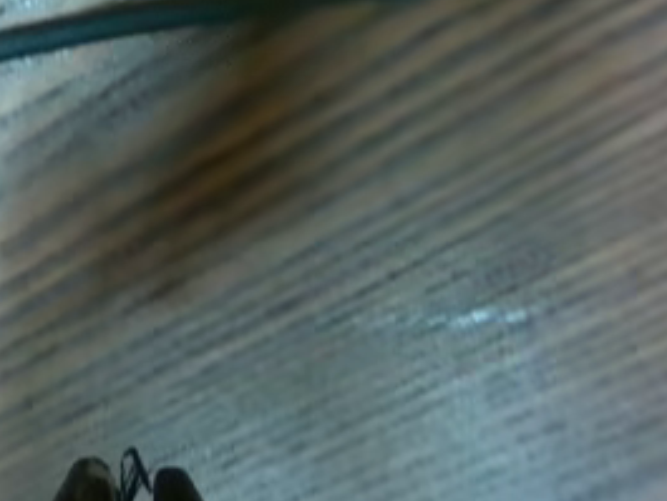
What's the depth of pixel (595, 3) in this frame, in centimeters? roughly 11.2 cm
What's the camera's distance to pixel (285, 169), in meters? roughly 0.114 m
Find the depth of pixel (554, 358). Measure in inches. roughly 5.1 in
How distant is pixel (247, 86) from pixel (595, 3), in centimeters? roughly 4.5 cm
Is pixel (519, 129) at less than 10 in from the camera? yes
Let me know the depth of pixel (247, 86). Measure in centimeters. roughly 10.9 cm
